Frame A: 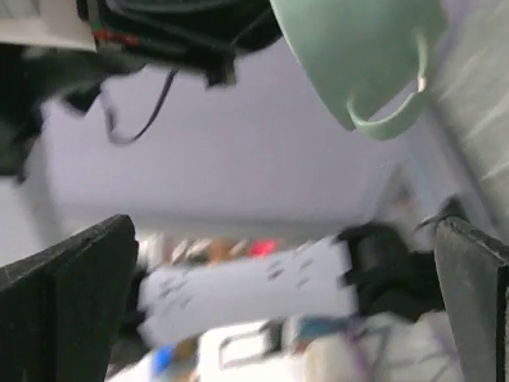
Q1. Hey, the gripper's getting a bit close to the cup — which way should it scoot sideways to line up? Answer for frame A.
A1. Right.

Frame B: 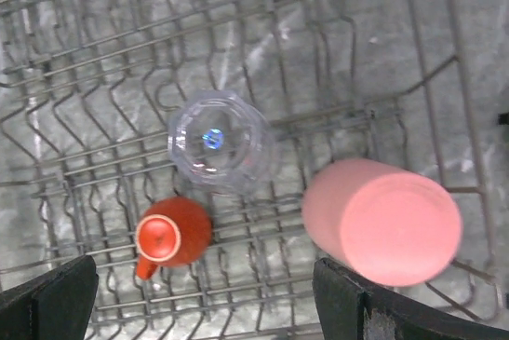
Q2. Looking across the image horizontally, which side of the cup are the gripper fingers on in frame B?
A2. Right.

